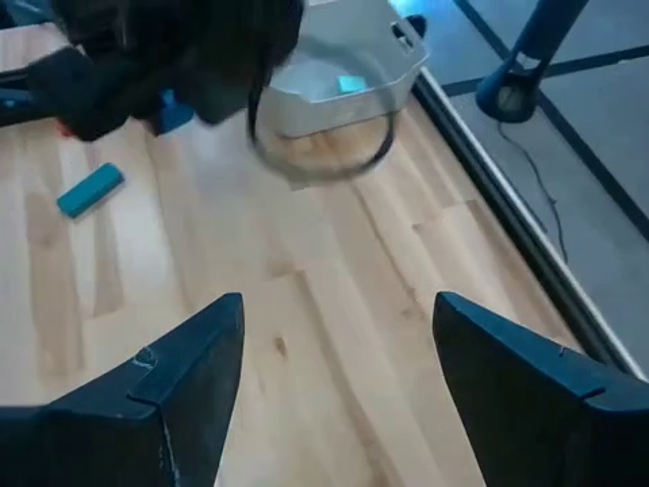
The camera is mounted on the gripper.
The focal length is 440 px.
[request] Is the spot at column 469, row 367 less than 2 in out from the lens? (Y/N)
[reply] N
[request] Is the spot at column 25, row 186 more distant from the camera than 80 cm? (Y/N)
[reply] N
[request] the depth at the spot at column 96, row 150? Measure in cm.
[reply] It's roughly 51.1 cm from the lens.
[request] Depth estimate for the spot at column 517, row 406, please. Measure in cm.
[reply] The spot at column 517, row 406 sits about 7.5 cm away.
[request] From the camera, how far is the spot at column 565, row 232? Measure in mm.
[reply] Around 1554 mm.
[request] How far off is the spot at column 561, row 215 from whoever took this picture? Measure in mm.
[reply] Maybe 1585 mm.
